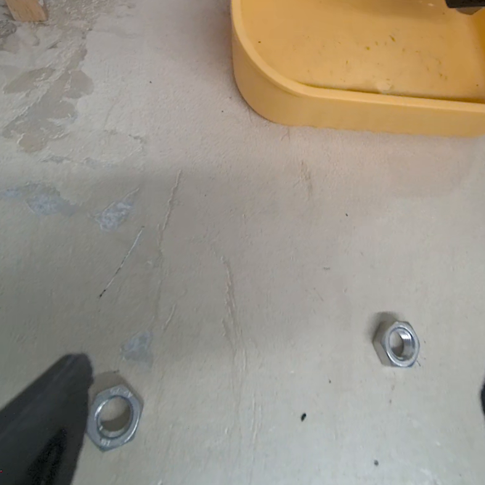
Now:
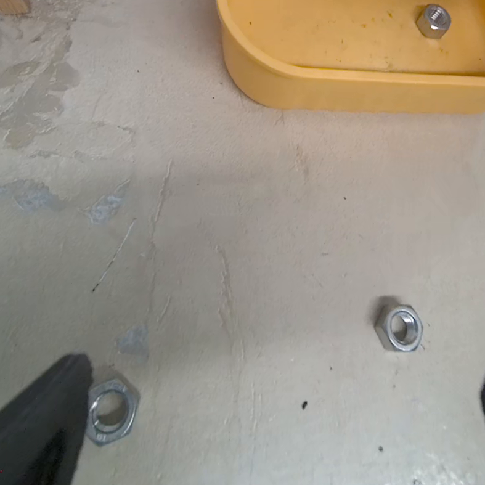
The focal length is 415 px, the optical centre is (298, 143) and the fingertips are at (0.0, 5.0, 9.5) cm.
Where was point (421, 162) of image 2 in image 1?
[420, 182]
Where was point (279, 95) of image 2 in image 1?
[286, 111]
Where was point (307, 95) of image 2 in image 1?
[313, 113]
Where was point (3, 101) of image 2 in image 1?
[18, 105]
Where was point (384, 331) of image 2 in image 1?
[382, 346]
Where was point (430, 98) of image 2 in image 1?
[430, 121]
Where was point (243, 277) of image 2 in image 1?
[247, 288]
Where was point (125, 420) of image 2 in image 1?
[129, 426]
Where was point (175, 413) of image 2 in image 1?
[177, 421]
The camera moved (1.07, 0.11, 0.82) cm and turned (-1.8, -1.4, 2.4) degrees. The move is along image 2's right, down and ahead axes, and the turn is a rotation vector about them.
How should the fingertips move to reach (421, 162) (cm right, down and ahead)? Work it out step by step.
Same point in image 1: (420, 182)
Lens distortion: small
Corrected for the turn = (420, 182) rotated by (1.8, 1.4, -2.4) degrees = (432, 164)
Parallax in x = 432 - 421 = 11 px
Pixels from centre = 432 - 298 = 134 px
Depth = (focal length * move right - pixels from centre * move ahead) / parallax = (415 * 1.07 - 134 * 0.82) / 11 = (444.05 - 109.88) / 11 = 334.17 / 11 = 30.4 cm
Right of the camera = (x - centre x) * depth / focal length = (421 - 298) * 30.4 / 415 = 9.0 cm
Down from the camera = (y - centre y) * depth / focal length = (162 - 143) * 30.4 / 415 = 1.4 cm
From the fingertips = (right, down, depth) - fingertips = (9.0, 1.4, 30.4) - (0.0, 5.0, 9.5) = (9.0, -3.6, 20.9) cm
Would closing now pinch that exact spot? no
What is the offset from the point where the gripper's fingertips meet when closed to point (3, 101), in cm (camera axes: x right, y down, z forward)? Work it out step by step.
Same point in image 1: (18, 105)
Lens distortion: small
Corrected for the turn = (18, 105) rotated by (1.8, 1.4, -2.4) degrees = (30, 104)
Parallax in x = 30 - 3 = 27 px
Pixels from centre = 30 - 298 = -268 px
Depth = (focal length * move right - pixels from centre * move ahead) / parallax = (415 * 1.07 - (-268) * 0.82) / 27 = (444.05 - (-219.76)) / 27 = 663.81 / 27 = 24.6 cm
Right of the camera ~ -17.5 cm
Down from the camera ~ -2.3 cm
From the fingertips = (right, down, depth) - fingertips = (-17.5, -2.3, 24.6) - (0.0, 5.0, 9.5) = (-17.5, -7.3, 15.1) cm
Would closing now pinch that exact spot? no
